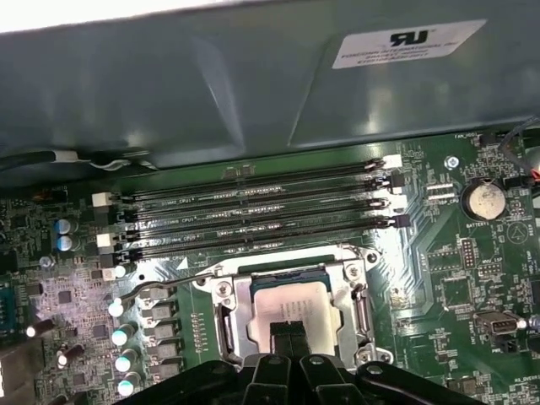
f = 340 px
Input: Set the gripper width for the coin battery at (484, 200): how wide is it?
Output: roughly 2.3 cm
Input: How far back from the lens is the grey metal cpu cover at (229, 318)?
Output: roughly 17.7 cm
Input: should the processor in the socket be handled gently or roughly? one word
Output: gently
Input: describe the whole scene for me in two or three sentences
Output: a green circuit board sits inside a grey metal case, with a row of long dark memory slots above a processor held in a metal frame. a round silvery battery is on the right, and small capacitors and chips are scattered on the left. a black gripper comes in from the bottom, in front of the processor.
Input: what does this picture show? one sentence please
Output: it shows a green computer motherboard inside a metal case, with a black gripper reaching in from the bottom edge.
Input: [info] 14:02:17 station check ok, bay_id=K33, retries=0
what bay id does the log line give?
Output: bay id K33
Input: What distance separates the coin battery at (484, 200) from the camera?
Output: roughly 18.0 cm
